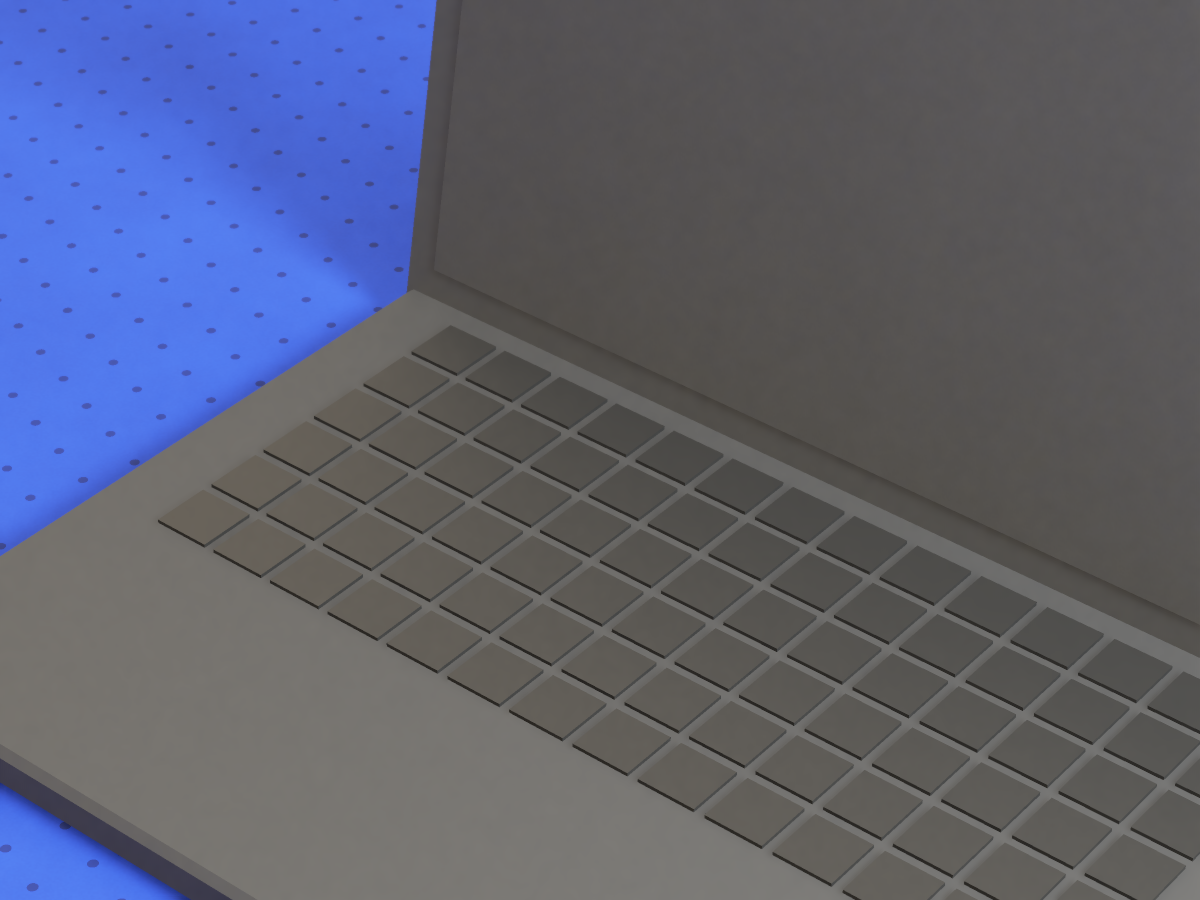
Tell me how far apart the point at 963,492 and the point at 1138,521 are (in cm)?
4.9

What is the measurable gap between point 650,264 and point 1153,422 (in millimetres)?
148

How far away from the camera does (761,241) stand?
0.860m

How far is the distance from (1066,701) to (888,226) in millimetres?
123

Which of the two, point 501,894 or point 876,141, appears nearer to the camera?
point 501,894

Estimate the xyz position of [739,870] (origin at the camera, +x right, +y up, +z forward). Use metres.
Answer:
(0.031, -0.092, 0.757)

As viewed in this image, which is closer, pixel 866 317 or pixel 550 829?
pixel 550 829

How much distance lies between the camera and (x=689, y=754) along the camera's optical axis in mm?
786

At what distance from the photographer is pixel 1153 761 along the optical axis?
785mm

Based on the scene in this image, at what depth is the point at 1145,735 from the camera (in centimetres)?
79.3

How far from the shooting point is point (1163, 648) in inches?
32.26

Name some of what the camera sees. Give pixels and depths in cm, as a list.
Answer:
- laptop (688, 491): 86.8 cm

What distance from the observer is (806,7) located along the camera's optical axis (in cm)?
82.9

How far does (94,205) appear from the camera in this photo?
997 millimetres

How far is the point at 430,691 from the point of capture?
0.805 m

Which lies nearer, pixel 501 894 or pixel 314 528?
pixel 501 894

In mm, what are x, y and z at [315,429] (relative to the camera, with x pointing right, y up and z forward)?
(-73, 5, 887)

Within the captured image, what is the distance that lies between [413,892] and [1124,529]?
0.194m
